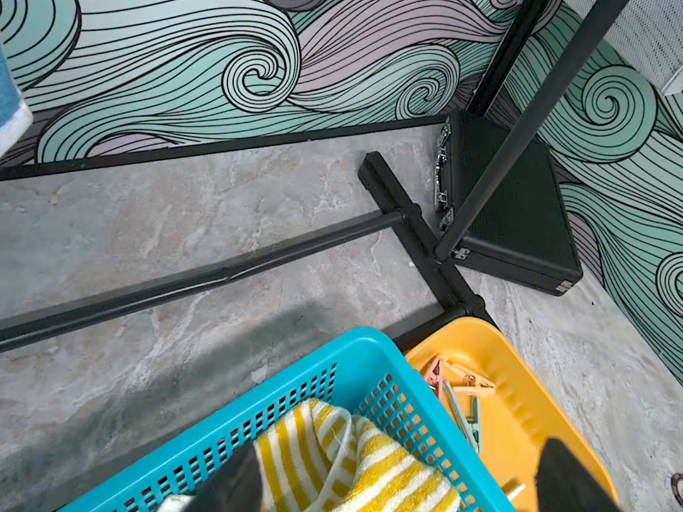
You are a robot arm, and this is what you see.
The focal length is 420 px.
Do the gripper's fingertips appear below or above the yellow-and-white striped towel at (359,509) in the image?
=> above
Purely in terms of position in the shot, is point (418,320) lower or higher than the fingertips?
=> higher
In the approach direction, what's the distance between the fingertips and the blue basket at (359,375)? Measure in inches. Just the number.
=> 9.5
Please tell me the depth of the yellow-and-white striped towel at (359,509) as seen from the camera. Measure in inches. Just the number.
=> 10.9
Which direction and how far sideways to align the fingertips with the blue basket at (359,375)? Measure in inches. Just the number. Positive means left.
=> 1.5
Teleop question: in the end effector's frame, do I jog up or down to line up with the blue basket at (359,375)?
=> down
